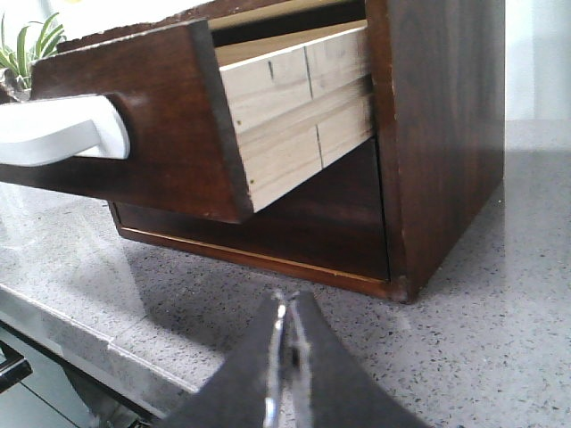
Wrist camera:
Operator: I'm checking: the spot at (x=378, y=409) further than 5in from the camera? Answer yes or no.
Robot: no
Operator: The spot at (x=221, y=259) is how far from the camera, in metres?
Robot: 0.400
